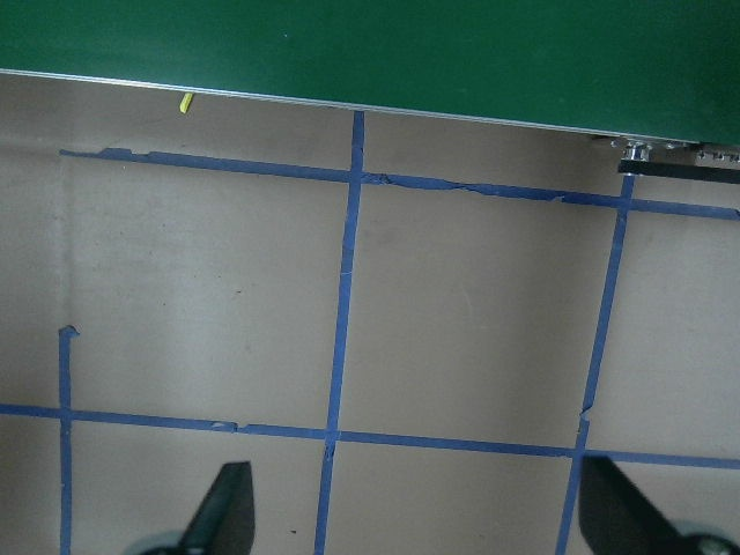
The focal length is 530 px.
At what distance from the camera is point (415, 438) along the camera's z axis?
51.0 cm

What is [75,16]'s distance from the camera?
36.7cm

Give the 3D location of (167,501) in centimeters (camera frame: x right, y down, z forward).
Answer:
(-20.0, 21.7, 51.5)

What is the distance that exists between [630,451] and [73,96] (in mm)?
598

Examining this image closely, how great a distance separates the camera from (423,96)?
0.382m

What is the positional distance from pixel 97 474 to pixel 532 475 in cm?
41.8

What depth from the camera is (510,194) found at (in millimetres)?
469

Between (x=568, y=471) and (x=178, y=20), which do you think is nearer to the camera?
(x=178, y=20)

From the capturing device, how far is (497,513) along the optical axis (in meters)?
0.526

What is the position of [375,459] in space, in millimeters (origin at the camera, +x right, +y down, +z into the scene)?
(0, 175, 512)

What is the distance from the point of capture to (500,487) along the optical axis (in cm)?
52.1

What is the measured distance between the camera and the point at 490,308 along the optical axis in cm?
48.8

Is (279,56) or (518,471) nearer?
(279,56)

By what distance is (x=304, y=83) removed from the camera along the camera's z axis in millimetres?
378

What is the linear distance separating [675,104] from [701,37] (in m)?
0.051

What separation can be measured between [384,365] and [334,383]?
4.9cm

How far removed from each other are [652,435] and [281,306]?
0.376 metres

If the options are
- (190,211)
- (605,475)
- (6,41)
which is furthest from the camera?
(190,211)

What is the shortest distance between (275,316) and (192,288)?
78 mm

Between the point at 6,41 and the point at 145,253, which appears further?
the point at 145,253

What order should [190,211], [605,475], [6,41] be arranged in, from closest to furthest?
[605,475] < [6,41] < [190,211]

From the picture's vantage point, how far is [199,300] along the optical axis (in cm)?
48.0

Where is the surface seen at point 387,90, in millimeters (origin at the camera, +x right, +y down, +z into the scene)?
(9, -132, 381)
